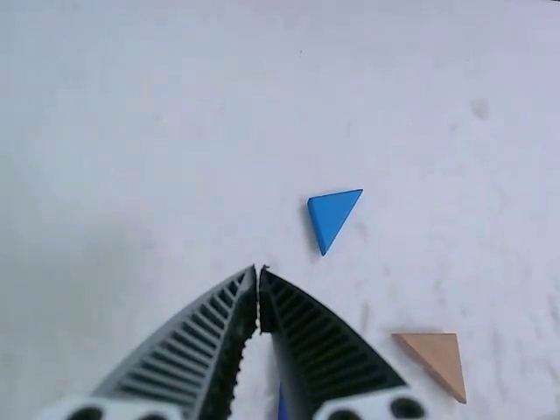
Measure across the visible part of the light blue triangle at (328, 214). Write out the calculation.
Actual size ≈ 2.3 cm
Opposite edges: (307, 202), (343, 223)
Apparent size = √((343 − 307)² + (223 − 202)²) = 42 px
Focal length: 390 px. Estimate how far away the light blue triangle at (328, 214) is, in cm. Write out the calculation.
Distance from the camera = focal length × actual size / apparent size = 390 × 2.3 / 42 = 21.4 cm
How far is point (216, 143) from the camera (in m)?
0.23
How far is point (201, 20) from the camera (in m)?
0.27
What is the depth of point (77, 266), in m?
0.20
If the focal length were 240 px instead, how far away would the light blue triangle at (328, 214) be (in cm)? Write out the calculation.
Distance from the camera = focal length × actual size / apparent size = 240 × 2.3 / 42 = 13.1 cm
